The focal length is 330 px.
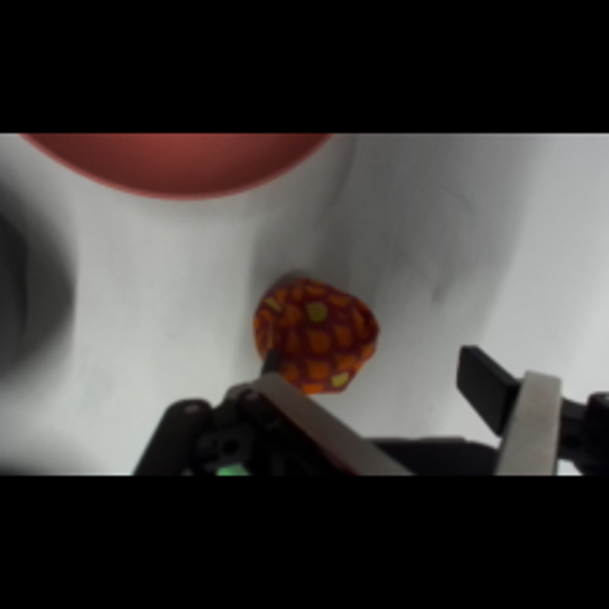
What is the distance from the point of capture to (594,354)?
223 mm

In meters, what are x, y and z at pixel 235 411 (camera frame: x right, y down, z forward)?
(-0.022, 0.033, 0.104)

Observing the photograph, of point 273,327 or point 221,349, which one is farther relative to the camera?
point 221,349

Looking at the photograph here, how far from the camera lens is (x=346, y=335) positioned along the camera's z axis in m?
0.15

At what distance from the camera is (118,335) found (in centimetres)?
20.4

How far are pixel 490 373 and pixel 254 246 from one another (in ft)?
0.45

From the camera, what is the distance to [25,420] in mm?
215

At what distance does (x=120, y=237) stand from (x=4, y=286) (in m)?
0.07

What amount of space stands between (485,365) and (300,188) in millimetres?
132

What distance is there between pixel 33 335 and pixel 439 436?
0.27 metres

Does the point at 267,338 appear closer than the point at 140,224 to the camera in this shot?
Yes

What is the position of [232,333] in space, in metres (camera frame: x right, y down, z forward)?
(-0.046, 0.015, 0.207)

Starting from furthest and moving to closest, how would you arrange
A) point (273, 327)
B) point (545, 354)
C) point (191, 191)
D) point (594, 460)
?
point (545, 354) → point (273, 327) → point (191, 191) → point (594, 460)

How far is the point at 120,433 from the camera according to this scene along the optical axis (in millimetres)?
220

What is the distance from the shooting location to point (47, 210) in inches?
7.28

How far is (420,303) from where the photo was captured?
20.8 cm

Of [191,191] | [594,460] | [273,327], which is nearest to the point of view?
[594,460]

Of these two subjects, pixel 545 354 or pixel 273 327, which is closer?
pixel 273 327

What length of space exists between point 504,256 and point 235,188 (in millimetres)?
168

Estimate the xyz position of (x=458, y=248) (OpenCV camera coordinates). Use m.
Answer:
(0.093, -0.037, 0.201)

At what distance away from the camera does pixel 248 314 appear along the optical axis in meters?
0.20

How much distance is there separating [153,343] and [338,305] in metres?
0.12

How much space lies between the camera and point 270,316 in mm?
159
